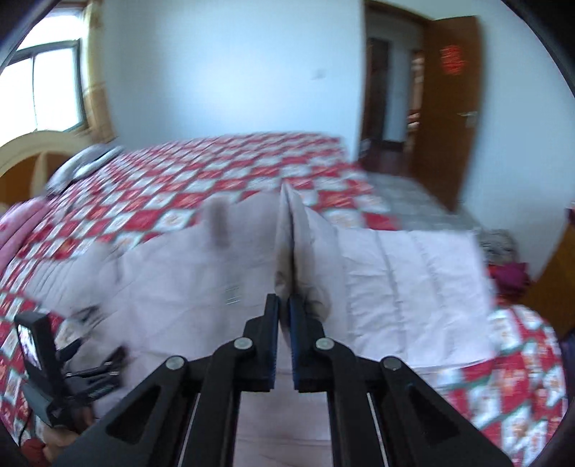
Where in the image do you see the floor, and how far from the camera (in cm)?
(413, 200), 168.3 cm

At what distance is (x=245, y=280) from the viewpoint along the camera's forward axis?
29.1 cm

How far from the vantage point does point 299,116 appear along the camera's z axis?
5.758 ft

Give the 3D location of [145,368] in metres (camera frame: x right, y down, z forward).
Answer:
(-0.149, 0.135, 0.179)

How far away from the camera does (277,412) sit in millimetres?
154

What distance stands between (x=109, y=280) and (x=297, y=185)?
47.2 centimetres

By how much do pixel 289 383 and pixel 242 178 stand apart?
0.55 meters

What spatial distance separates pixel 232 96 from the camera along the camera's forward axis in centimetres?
162.6

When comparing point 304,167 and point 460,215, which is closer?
point 304,167

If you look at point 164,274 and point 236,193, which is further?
point 236,193

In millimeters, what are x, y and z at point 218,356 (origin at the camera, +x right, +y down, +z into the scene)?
(-22, 40, 69)

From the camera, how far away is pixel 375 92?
8.514 feet

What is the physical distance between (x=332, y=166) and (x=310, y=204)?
0.922 ft

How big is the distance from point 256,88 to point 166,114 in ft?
2.96

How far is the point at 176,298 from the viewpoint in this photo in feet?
0.87

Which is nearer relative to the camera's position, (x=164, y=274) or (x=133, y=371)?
(x=133, y=371)

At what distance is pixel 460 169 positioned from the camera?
4.463 feet

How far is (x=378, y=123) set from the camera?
2.91 metres
